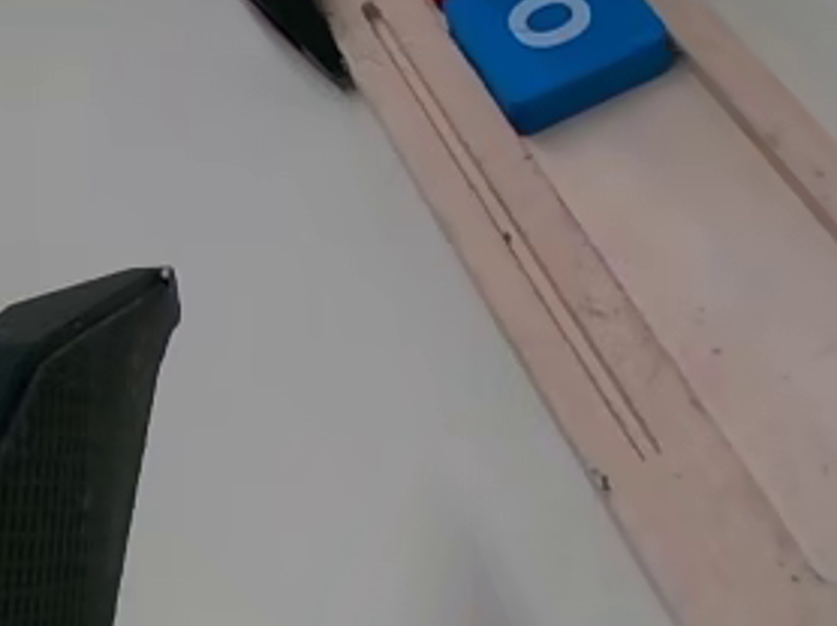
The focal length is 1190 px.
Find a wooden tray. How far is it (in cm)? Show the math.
Location: (763, 368)
Opposite edges: (507, 331), (828, 141)
Apparent size = √((828 − 507)² + (331 − 141)²) = 373 px
Physical size ≈ 6.9 cm
Depth = focal length × physical size ÷ apparent size = 1190 × 6.9 ÷ 373 = 22.0 cm
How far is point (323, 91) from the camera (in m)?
0.259
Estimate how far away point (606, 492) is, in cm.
20.0
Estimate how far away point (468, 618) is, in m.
0.194
